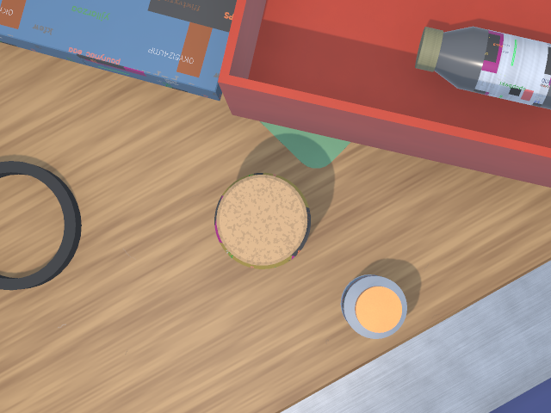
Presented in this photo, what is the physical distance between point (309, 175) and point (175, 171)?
0.323 feet

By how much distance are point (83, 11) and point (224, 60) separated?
0.168 meters

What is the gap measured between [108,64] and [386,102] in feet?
0.663

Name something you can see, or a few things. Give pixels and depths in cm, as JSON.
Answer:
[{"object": "bottle", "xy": [374, 306], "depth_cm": 78.2}]

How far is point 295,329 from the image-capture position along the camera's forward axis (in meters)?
0.877

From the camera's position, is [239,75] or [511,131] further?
[511,131]

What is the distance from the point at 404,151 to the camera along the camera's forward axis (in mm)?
858

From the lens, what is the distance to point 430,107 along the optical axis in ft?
2.881

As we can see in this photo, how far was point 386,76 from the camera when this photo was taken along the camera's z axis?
0.879 meters

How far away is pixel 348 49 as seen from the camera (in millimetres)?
881

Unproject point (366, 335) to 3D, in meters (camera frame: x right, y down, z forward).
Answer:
(0.061, 0.087, 0.808)

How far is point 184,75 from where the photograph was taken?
2.735ft

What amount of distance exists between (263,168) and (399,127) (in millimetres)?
173

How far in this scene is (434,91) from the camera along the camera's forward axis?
878mm

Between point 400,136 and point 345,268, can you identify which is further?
point 345,268

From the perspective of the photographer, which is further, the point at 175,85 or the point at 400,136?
the point at 175,85

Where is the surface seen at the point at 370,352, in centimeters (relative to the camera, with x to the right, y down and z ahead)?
(6.9, 10.6, 87.6)

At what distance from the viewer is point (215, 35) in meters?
0.834
